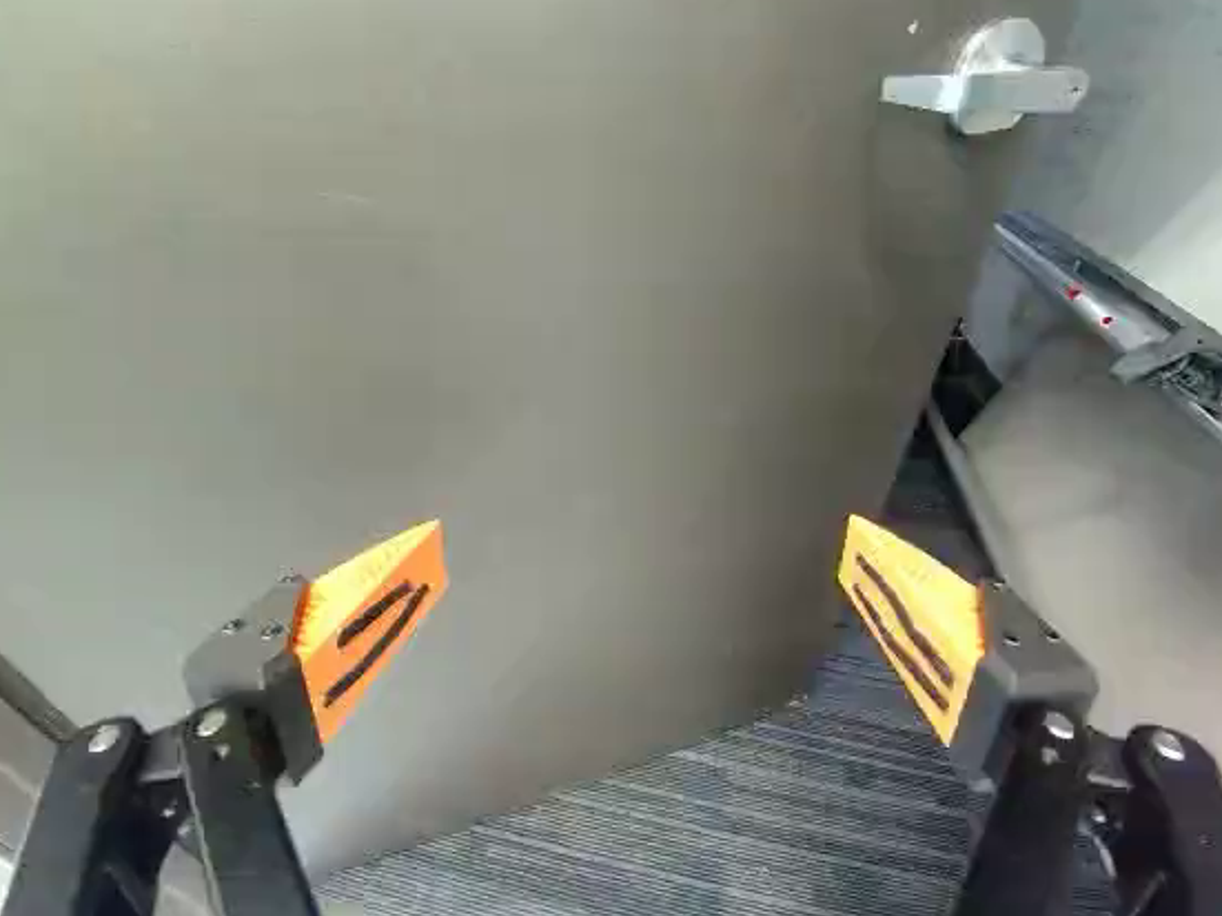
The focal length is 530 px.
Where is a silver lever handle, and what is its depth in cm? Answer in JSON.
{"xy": [999, 83], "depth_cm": 37.6}
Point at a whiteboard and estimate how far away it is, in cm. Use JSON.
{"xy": [1185, 167], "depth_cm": 78.2}
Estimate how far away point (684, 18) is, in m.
0.333
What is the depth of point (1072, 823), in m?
0.085
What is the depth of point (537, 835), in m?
0.839
